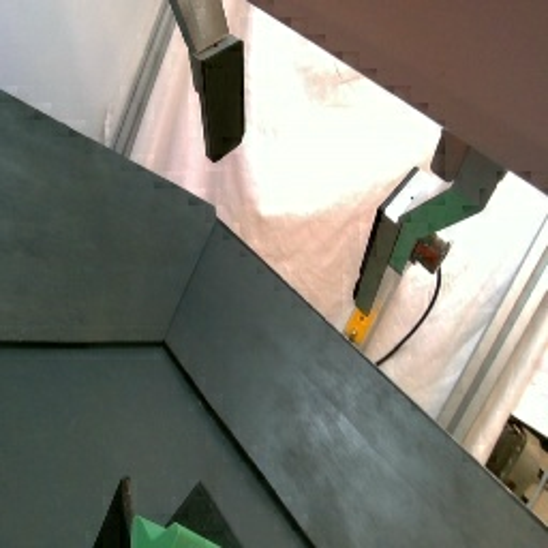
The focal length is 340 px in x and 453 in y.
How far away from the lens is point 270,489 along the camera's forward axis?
406mm

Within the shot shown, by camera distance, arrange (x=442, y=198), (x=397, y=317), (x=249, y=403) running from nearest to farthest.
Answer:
(x=442, y=198), (x=249, y=403), (x=397, y=317)

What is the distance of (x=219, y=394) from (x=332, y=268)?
28.1 cm

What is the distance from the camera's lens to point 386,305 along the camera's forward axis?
587 mm

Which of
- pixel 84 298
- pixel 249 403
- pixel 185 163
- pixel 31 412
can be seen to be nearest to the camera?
pixel 31 412

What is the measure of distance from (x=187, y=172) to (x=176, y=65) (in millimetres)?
250

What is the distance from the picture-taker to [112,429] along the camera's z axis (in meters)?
0.344

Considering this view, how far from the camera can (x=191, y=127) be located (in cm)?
83.5

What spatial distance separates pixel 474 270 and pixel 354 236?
0.194 meters

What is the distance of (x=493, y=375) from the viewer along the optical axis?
1.535ft

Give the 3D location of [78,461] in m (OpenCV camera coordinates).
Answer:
(-0.168, 0.123, 0.295)

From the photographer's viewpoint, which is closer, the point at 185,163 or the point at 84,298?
the point at 84,298

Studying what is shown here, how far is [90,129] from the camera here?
0.948 m

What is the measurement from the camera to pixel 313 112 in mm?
698

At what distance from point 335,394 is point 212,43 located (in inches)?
16.08

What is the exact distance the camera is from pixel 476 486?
1.326 ft

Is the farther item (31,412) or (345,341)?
(345,341)

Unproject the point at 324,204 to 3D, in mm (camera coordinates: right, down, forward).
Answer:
(108, -102, 636)

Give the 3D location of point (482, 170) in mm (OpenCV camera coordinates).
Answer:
(56, -21, 86)

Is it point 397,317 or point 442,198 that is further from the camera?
point 397,317

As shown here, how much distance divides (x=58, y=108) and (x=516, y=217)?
3.367ft

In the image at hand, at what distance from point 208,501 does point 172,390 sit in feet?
0.585

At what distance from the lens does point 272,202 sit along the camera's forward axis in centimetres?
68.7
